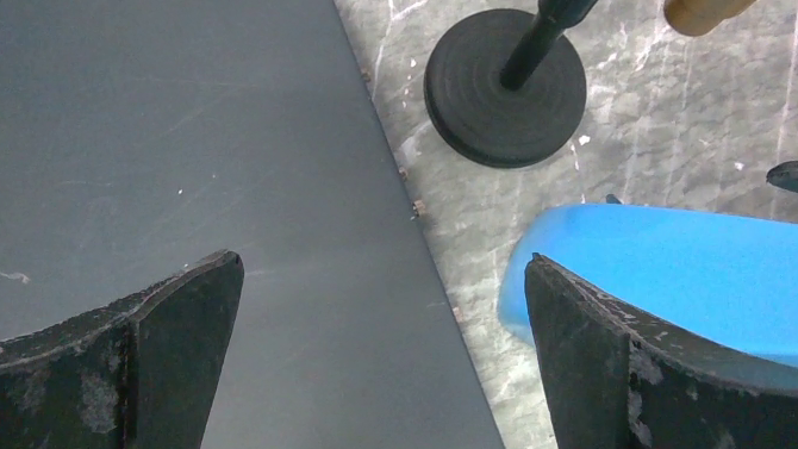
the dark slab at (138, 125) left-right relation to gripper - Left
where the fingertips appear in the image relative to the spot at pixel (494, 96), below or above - Below
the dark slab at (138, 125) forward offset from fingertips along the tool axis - 0.135 meters
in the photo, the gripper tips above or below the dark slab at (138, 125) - Below
